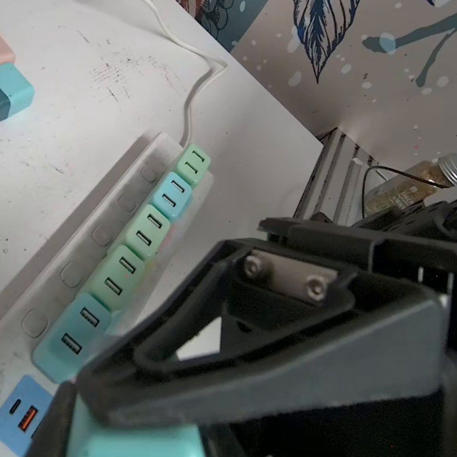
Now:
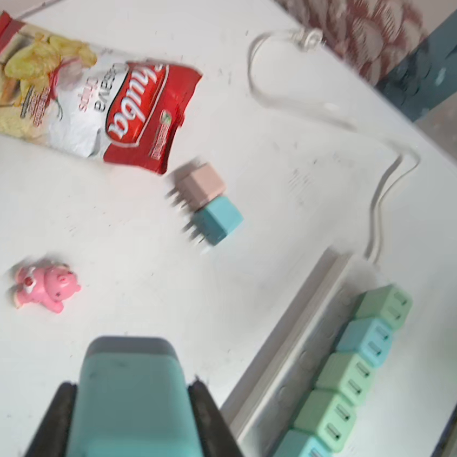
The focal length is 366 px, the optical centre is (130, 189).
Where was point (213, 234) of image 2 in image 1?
out of view
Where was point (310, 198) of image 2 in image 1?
[122, 91]
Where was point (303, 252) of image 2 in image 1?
[111, 140]
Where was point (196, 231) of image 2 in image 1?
out of view
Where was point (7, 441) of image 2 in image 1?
out of view
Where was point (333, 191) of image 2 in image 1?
[146, 88]
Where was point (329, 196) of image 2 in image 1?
[142, 92]
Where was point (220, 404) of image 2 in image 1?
out of view
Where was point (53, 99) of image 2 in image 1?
out of view
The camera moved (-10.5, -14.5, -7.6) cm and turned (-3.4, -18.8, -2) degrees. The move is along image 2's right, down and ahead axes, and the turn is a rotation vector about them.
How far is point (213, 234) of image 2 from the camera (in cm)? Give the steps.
Match in image 1: out of view, so can't triangulate
Estimated depth: about 42.2 cm
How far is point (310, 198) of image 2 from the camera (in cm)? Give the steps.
Match in image 1: (122, 91)
Lens distortion: small, but non-square pixels can throw off triangulation
Estimated depth: about 48.7 cm
